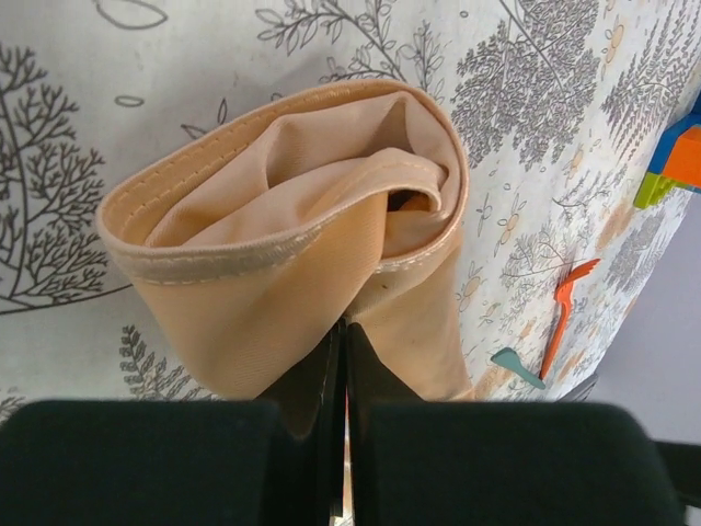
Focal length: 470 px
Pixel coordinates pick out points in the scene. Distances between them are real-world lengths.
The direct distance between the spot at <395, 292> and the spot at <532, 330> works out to 25cm.
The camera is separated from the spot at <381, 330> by 14cm.
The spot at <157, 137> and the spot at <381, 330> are 8cm apart.
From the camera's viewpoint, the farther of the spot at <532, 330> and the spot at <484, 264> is the spot at <532, 330>.
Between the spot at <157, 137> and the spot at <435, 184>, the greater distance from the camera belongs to the spot at <435, 184>.
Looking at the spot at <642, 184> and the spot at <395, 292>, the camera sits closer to the spot at <395, 292>.
